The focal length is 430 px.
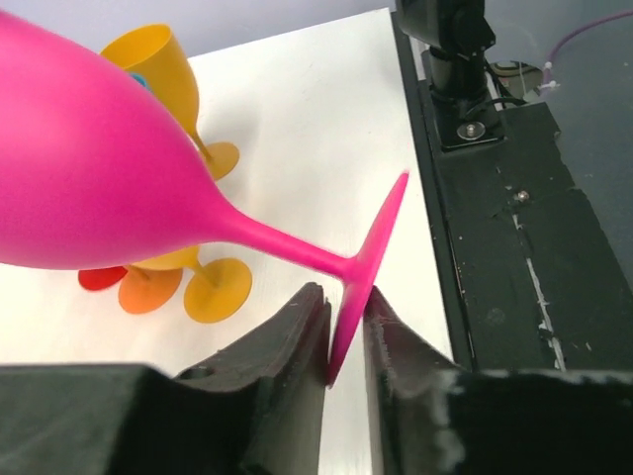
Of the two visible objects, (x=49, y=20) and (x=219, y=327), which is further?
(x=49, y=20)

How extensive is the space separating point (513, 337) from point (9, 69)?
34.0 cm

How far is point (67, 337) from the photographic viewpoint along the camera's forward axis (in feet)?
1.561

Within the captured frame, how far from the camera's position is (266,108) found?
0.618 m

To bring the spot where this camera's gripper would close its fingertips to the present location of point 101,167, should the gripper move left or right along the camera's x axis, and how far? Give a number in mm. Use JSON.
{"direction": "left", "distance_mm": 67}

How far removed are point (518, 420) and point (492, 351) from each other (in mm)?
332

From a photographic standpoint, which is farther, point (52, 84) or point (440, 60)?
point (440, 60)

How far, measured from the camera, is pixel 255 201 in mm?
514

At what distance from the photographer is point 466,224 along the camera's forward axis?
1.329ft

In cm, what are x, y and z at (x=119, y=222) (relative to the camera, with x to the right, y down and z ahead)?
(-5.6, -0.4, 12.8)

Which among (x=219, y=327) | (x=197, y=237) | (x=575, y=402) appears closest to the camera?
(x=575, y=402)

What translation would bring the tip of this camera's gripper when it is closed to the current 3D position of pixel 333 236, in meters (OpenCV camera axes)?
(0.009, -0.020, 0.301)

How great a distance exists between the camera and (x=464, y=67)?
1.486 feet

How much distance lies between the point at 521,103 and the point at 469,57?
0.096 metres

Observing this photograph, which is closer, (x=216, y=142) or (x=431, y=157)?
(x=431, y=157)

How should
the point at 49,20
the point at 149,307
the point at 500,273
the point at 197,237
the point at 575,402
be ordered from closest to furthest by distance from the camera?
the point at 575,402 < the point at 197,237 < the point at 500,273 < the point at 149,307 < the point at 49,20

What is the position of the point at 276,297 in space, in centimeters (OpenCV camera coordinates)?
(-3.8, 5.9, 42.7)

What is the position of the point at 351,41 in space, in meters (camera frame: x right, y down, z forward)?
(0.055, -0.303, 0.662)

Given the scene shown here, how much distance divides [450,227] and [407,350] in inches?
13.54

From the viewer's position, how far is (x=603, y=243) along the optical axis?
350mm

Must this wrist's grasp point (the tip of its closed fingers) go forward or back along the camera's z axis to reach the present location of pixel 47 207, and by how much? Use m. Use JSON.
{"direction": "back", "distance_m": 0.029}

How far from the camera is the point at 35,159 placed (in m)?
0.115

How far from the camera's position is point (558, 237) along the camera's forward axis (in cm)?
36.7

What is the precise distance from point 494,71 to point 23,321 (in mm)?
626

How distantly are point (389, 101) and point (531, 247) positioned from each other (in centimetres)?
27.9

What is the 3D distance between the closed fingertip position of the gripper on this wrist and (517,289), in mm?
260

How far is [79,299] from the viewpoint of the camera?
1.654ft
